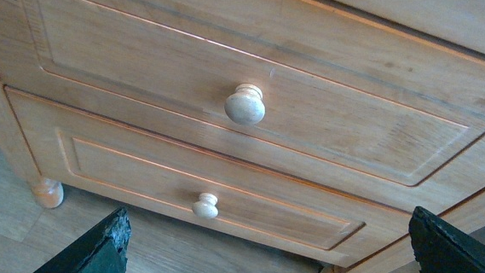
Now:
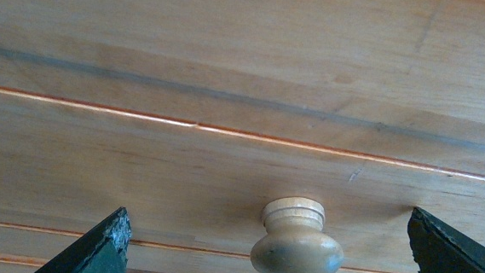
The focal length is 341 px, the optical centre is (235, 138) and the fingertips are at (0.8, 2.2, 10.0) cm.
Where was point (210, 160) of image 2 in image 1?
[211, 58]
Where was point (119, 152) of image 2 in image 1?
[176, 50]
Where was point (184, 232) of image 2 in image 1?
[198, 104]
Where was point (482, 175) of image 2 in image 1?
[327, 78]
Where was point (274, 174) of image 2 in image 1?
[238, 68]
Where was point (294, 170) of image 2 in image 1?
[246, 66]
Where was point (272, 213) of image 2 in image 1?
[237, 89]
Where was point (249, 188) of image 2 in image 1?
[228, 76]
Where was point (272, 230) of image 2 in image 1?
[234, 93]
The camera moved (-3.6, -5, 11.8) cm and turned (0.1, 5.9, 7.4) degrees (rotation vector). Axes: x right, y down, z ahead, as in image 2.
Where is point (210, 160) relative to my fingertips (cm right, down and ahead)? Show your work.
In image 1: (211, 58)
Lens distortion: small
With the camera's turn undone = (211, 58) rotated by (-0.1, -5.9, -7.4) degrees = (165, 64)
Disparity in y = 64 - 160 = -96 px
Pixels from centre = 64 - 138 = -74 px
Depth = (focal length * move down - pixels from centre * move ahead) / disparity = (341 * (-5) - (-74) * 11.8) / (-96) = (-1705 - (-873.2)) / (-96) = -831.8 / (-96) = 8.7 cm
Right of the camera = (x - centre x) * depth / focal length = (210 - 235) * 8.7 / 341 = -0.6 cm
Down from the camera = (y - centre y) * depth / focal length = (160 - 138) * 8.7 / 341 = 0.6 cm
Offset = (right, down, depth) - fingertips = (-0.6, 0.6, 8.7) - (0.8, 2.2, 10.0) = (-1.4, -1.6, -1.3) cm
Between the fingers? no
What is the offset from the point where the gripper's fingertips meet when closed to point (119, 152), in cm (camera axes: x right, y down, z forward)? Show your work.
In image 1: (176, 50)
Lens distortion: small
With the camera's turn undone = (176, 50) rotated by (-0.1, -5.9, -7.4) degrees = (128, 59)
Disparity in y = 59 - 152 = -93 px
Pixels from centre = 59 - 138 = -79 px
Depth = (focal length * move down - pixels from centre * move ahead) / disparity = (341 * (-5) - (-79) * 11.8) / (-93) = (-1705 - (-932.2)) / (-93) = -772.8 / (-93) = 8.3 cm
Right of the camera = (x - centre x) * depth / focal length = (119 - 235) * 8.3 / 341 = -2.8 cm
Down from the camera = (y - centre y) * depth / focal length = (152 - 138) * 8.3 / 341 = 0.3 cm
Offset = (right, down, depth) - fingertips = (-2.8, 0.3, 8.3) - (0.8, 2.2, 10.0) = (-3.6, -1.9, -1.7) cm
Between the fingers? no
